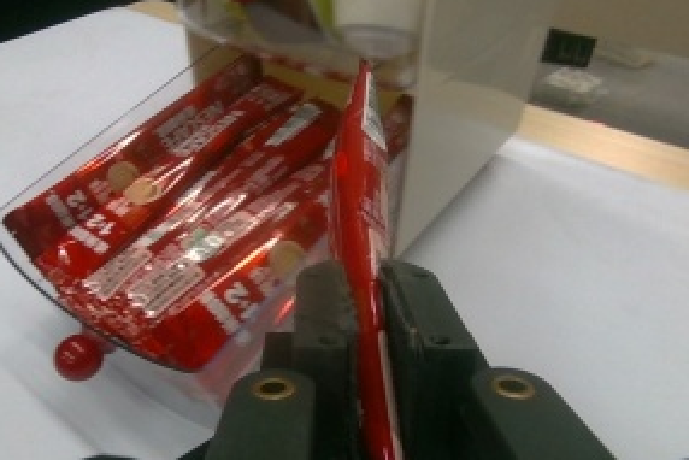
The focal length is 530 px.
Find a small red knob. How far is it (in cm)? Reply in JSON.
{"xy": [80, 350], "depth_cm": 19.0}
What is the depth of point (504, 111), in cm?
29.2
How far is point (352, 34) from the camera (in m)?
0.19
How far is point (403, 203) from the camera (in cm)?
22.2
